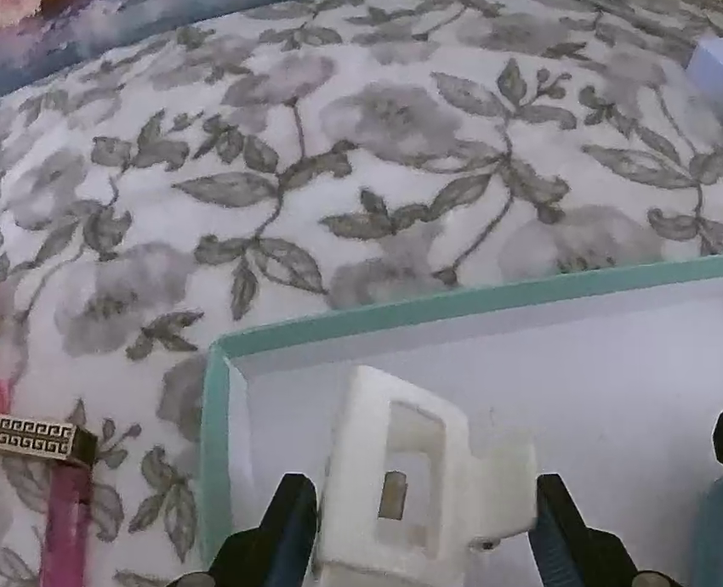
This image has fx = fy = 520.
1. Give an estimate of the distance between the spot at column 492, row 53 and the spot at column 440, row 460. (Unit: millimetres)
278 millimeters
2. Give an estimate of the distance between the spot at column 364, row 410 and the spot at column 137, row 483. (Unit: millimetres)
122 millimeters
3. Give an estimate of the distance between the spot at column 509, row 386 and the spot at column 174, row 344. (Unit: millimetres)
141 millimeters
